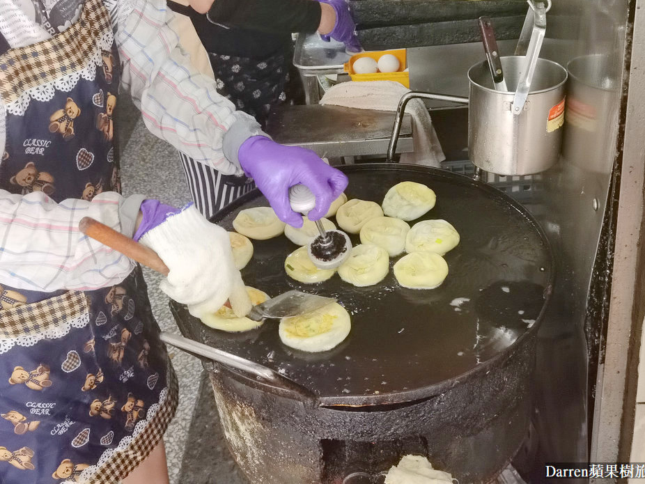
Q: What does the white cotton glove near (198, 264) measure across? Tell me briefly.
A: About 0.12 m.
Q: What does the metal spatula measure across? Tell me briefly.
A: About 0.10 m.
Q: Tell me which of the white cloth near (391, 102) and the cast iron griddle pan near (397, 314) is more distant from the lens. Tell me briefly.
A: Looks like the white cloth.
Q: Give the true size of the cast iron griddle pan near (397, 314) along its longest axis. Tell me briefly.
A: It's about 0.58 m long.
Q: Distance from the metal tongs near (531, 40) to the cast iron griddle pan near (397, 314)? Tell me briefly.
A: My estimate is 0.47 m.
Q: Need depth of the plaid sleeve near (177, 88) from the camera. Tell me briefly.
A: It's roughly 1.55 m from the lens.
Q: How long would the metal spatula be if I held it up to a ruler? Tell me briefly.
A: It's 0.34 m long.
